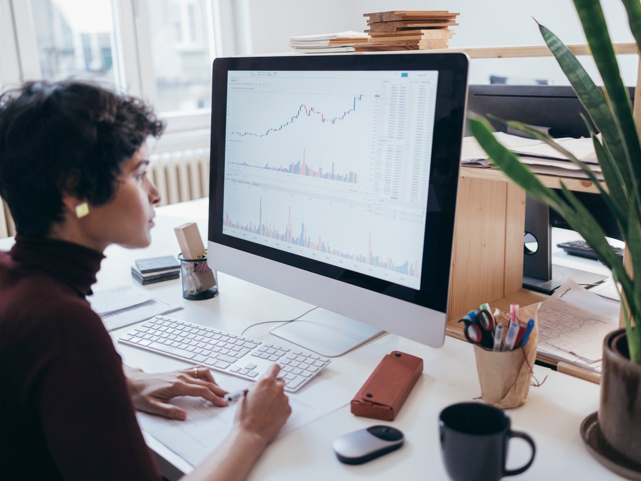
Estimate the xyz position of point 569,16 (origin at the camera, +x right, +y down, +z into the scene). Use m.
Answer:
(1.20, -1.08, 3.05)

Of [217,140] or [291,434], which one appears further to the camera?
[217,140]

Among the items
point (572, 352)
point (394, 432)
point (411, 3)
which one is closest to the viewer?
point (394, 432)

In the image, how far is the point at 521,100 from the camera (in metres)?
1.46

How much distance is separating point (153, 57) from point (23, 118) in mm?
2742

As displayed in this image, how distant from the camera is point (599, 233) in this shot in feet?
2.27

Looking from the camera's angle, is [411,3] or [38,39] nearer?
[38,39]

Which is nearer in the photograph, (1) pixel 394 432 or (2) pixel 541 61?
(1) pixel 394 432

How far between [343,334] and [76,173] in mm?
549

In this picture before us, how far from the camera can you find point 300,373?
3.18ft

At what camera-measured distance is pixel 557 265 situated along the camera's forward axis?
151 cm

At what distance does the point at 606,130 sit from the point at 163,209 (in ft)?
5.29

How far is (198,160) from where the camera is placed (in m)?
3.37

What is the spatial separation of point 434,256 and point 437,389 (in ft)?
0.67

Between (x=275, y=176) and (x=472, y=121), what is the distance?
57cm

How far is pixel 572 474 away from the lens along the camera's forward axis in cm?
73

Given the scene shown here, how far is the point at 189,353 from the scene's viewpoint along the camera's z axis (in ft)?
3.46

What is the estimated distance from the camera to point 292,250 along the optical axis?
1100 millimetres

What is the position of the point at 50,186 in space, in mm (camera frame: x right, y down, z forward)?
(-323, -64, 756)

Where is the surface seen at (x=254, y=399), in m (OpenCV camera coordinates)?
(-0.09, 0.21, 0.84)

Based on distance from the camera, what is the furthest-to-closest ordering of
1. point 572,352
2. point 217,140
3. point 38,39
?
point 38,39
point 217,140
point 572,352

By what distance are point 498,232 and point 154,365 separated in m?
0.69

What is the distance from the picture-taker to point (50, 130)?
0.74 meters
